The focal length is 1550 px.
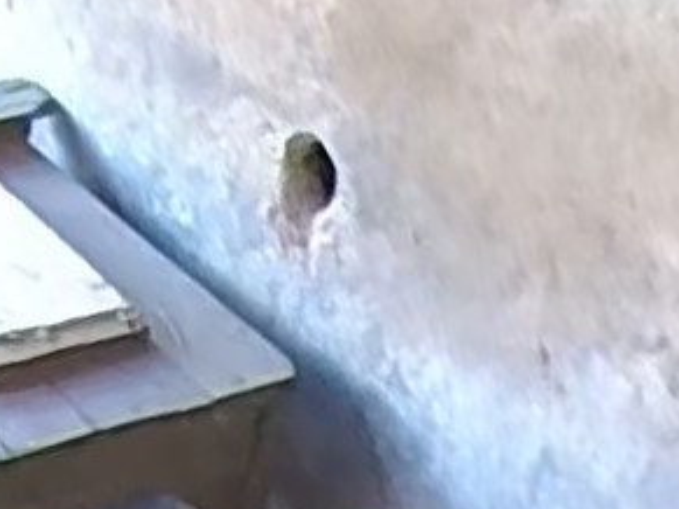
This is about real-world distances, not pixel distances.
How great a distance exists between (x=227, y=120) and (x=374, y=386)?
243 mm

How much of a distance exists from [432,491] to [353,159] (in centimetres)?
24.9

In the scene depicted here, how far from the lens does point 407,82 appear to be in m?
1.08

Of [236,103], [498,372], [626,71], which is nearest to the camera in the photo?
[626,71]

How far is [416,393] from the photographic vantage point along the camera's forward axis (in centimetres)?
112.7

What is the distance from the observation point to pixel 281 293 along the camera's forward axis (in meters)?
1.20

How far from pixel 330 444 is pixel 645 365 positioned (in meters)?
0.25

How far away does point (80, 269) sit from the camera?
3.763ft

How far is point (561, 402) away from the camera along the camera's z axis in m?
1.06

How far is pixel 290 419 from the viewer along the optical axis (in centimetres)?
111.0

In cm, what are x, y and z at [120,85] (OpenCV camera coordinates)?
(-18.4, -14.2, 130.7)

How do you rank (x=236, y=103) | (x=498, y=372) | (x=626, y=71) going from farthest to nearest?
(x=236, y=103) > (x=498, y=372) > (x=626, y=71)

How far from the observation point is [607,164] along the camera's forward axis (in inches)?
39.37

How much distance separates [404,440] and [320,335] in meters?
0.11

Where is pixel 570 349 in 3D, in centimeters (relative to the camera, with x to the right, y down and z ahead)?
(15.3, 6.3, 104.9)

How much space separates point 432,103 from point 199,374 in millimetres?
247

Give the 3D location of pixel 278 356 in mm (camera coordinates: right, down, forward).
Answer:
(-44, 73, 1124)

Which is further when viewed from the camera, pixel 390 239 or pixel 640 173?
pixel 390 239

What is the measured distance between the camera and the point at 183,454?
42.33 inches

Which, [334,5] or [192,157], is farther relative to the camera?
[192,157]

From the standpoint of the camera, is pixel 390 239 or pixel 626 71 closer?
pixel 626 71

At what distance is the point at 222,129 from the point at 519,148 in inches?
11.10

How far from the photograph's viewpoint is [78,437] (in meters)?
1.01
